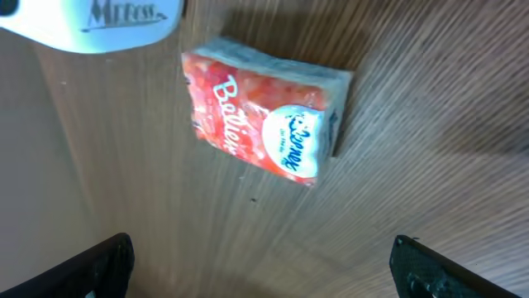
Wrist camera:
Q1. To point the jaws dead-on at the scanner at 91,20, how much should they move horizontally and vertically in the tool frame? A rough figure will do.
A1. left: 7 cm / up: 7 cm

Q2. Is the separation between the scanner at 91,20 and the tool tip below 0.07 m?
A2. no

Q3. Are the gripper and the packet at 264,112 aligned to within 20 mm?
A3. no

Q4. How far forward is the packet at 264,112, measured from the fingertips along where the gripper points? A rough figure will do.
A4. 3 cm

